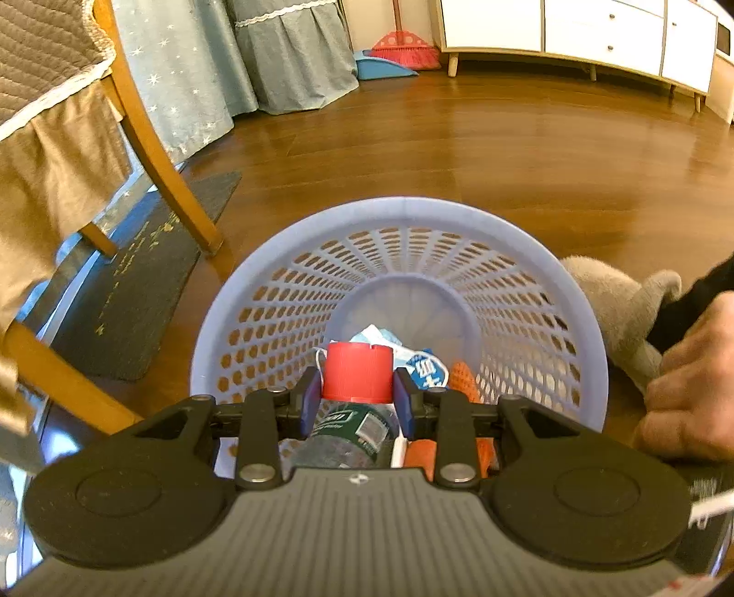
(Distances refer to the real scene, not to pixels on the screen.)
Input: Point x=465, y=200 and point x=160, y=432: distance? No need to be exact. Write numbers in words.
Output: Six hundred twenty-six millimetres
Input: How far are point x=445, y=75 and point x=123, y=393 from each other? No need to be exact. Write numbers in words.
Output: One thousand four hundred nineteen millimetres
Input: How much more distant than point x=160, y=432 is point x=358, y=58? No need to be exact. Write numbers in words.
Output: One thousand forty-five millimetres
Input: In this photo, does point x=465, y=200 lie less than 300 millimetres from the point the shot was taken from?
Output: No
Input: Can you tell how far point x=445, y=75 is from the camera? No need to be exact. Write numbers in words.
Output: One thousand one hundred twelve millimetres
